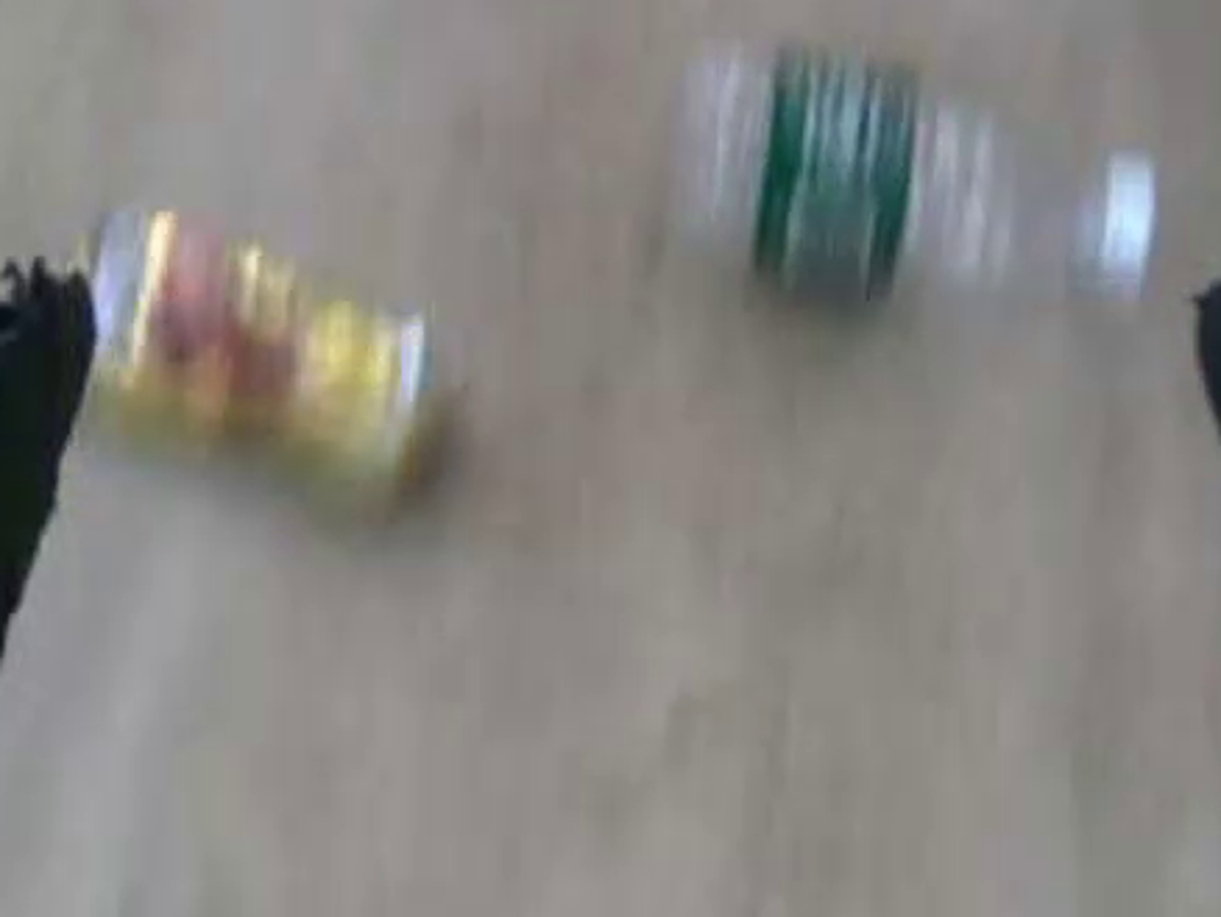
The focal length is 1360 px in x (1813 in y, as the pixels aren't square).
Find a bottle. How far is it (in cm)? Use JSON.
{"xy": [829, 174], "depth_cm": 49.3}
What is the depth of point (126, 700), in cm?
47.9
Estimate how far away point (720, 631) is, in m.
0.463
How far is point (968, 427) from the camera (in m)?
0.492
